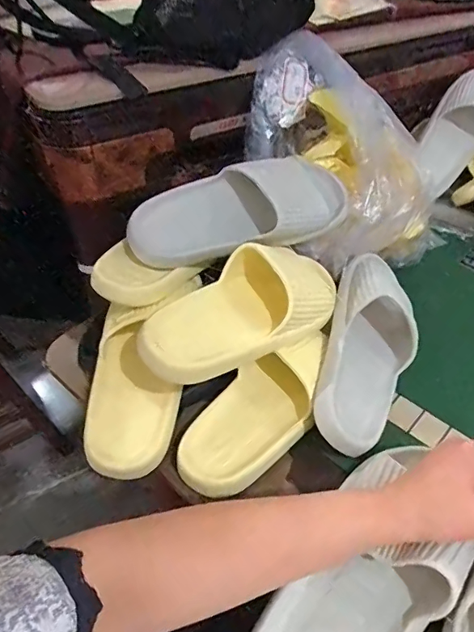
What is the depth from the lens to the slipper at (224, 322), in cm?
51.5
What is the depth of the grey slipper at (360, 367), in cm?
53.0
